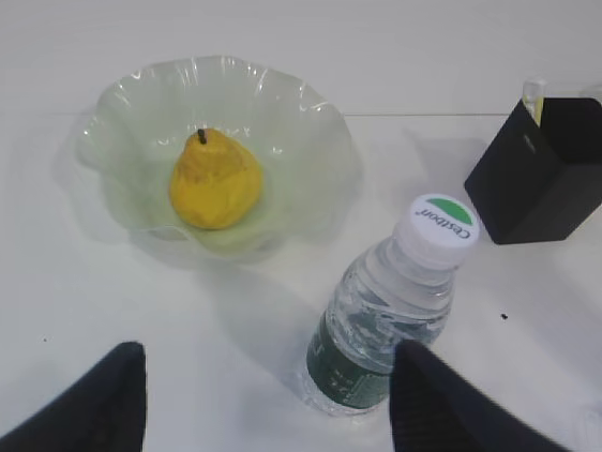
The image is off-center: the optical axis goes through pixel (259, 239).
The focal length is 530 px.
Give the vector from the gripper fingertips to the yellow pear in centimeters, in the camera frame with x right, y up, z forward. -3.3, 7.7, 25.9
